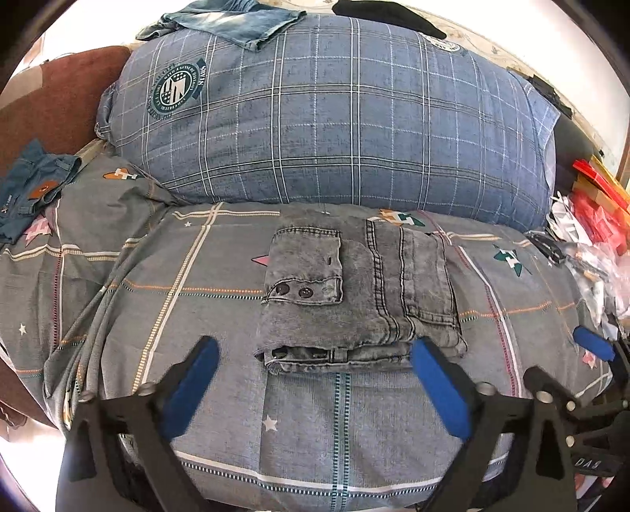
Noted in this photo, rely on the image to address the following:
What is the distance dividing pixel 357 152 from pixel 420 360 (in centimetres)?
38.0

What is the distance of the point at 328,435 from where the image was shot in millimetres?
142

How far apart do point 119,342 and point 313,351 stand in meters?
0.226

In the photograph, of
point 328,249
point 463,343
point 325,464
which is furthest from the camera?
point 328,249

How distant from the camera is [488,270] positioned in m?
0.271

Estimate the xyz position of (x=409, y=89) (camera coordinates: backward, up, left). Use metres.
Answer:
(-0.335, 0.335, -0.179)

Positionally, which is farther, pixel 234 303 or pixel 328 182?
pixel 328 182

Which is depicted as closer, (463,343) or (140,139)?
(463,343)

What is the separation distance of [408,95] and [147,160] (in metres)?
0.518

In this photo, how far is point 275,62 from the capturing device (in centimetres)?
31.2

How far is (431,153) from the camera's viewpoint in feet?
1.253

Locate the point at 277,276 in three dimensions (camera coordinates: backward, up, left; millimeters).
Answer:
(-241, -8, 37)

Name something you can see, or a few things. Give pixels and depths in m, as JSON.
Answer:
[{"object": "large blue plaid pillow", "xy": [335, 117], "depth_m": 0.358}, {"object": "grey plaid bedcover", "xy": [197, 299], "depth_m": 0.252}, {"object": "grey denim pants", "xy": [359, 299], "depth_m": 0.228}]

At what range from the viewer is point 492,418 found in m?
0.046

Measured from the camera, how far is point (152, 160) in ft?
1.198

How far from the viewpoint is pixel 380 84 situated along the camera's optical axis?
1.097 feet

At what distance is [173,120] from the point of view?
0.340 meters

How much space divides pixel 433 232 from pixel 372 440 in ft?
1.001
